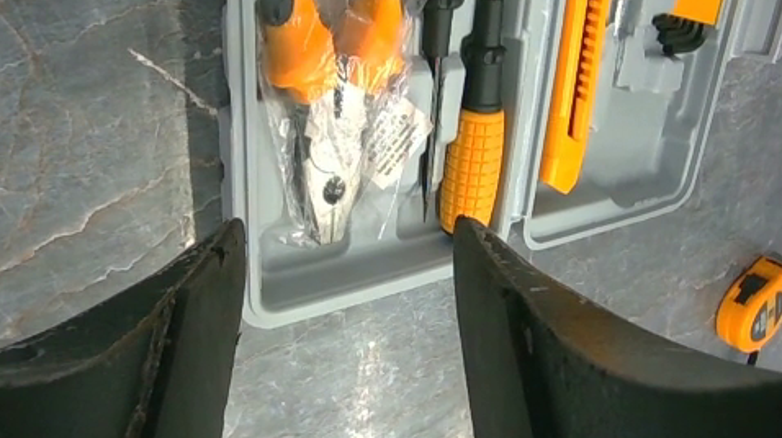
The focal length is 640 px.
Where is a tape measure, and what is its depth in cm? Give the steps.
Pixel: (756, 306)
Endpoints: (733, 345), (780, 261)
Apparent size = √((780 - 733)² + (345 - 261)²) = 96 px
Physical size ≈ 6.9 cm
Distance = focal length × physical size / apparent size = 640 × 6.9 / 96 = 46.0 cm
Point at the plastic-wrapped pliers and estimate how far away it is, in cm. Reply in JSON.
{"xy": [331, 66], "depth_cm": 19.9}
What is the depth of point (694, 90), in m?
0.320
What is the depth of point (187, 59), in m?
0.202
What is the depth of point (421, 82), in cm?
22.7
